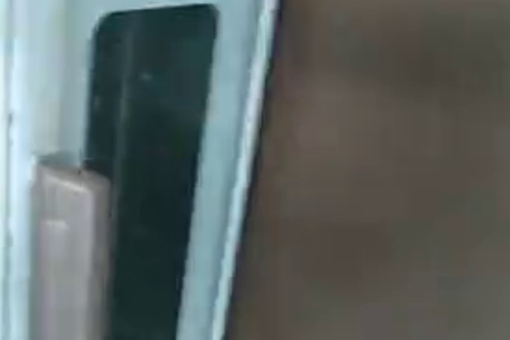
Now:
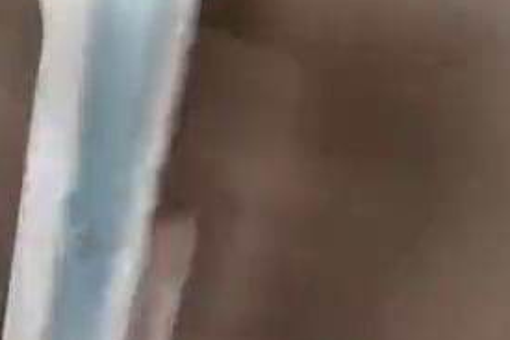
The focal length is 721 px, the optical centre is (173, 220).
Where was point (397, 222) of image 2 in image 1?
out of view
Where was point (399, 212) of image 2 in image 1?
out of view
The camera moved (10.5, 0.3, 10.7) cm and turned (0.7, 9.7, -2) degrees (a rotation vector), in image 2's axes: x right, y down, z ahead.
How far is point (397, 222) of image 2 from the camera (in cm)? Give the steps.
Match in image 1: out of view, so can't triangulate
Estimated depth ≈ 20.0 cm
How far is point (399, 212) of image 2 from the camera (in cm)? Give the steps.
Match in image 1: out of view, so can't triangulate
Estimated depth ≈ 20.0 cm
